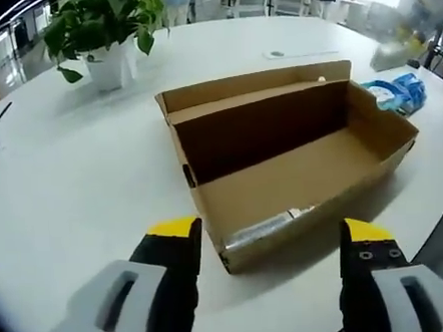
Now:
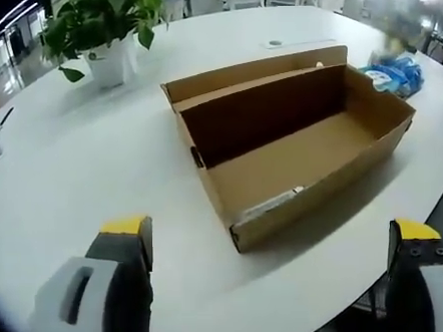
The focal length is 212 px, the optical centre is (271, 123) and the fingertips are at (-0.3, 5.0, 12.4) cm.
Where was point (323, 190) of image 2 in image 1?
[320, 214]
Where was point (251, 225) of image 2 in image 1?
[241, 251]
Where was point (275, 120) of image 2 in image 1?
[273, 137]
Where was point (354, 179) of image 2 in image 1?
[352, 201]
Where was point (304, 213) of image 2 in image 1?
[299, 235]
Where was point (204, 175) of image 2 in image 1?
[196, 194]
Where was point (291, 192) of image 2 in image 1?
[286, 214]
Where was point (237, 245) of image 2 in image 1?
[227, 267]
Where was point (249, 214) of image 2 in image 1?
[240, 237]
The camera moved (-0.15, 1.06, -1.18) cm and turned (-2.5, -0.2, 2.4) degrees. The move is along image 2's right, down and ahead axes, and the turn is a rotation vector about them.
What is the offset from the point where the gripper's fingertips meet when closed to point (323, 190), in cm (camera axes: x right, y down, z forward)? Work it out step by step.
Same point in image 1: (320, 214)
Lens distortion: too large to triangulate
Estimated depth ≈ 20.1 cm
Right of the camera ≈ 5.2 cm
Down from the camera ≈ 6.7 cm
From the fingertips = (right, down, depth) - fingertips = (5.2, 6.7, 20.1) - (-0.3, 5.0, 12.4) = (5.5, 1.7, 7.7) cm
Between the fingers? no
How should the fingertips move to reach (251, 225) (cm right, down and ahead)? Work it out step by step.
Same point in image 1: (241, 251)
Lens distortion: too large to triangulate
Estimated depth ≈ 15.8 cm
Right of the camera ≈ -1.7 cm
Down from the camera ≈ 8.3 cm
From the fingertips = (right, down, depth) - fingertips = (-1.7, 8.3, 15.8) - (-0.3, 5.0, 12.4) = (-1.4, 3.3, 3.4) cm
Between the fingers? no
